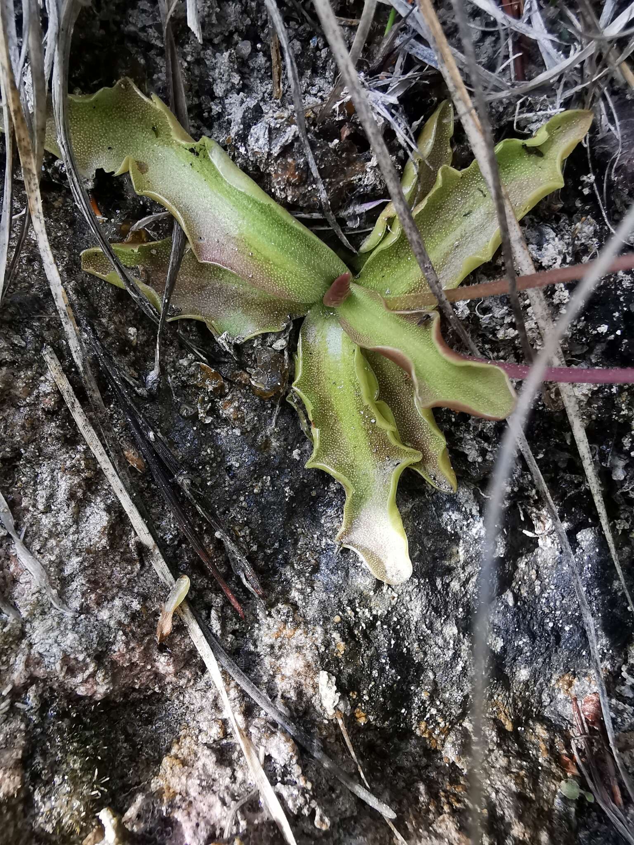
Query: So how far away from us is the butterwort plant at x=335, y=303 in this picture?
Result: That's 9.3 cm.
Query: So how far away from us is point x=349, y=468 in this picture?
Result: That's 9.3 cm.
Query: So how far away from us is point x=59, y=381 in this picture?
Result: That's 8.8 cm.
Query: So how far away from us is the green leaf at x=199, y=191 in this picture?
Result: That's 8.8 cm.
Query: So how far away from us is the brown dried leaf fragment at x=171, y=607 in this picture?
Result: That's 8.6 cm.
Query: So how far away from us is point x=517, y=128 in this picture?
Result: That's 9.0 cm.
